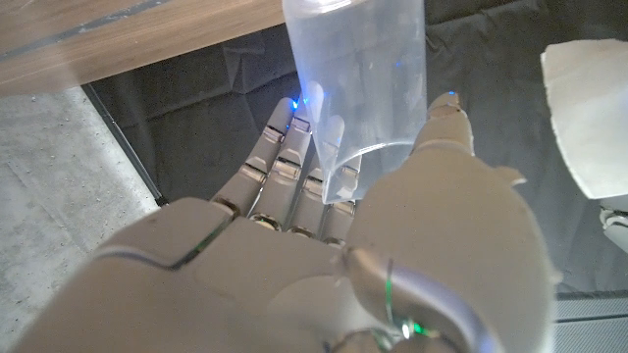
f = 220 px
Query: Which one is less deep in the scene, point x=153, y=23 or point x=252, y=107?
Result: point x=153, y=23
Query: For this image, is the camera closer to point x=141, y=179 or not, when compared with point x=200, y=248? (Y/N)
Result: N
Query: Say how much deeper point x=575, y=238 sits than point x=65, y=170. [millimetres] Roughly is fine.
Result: 83
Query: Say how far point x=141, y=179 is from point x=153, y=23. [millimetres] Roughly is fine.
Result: 532
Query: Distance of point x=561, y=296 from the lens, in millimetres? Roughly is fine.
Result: 673
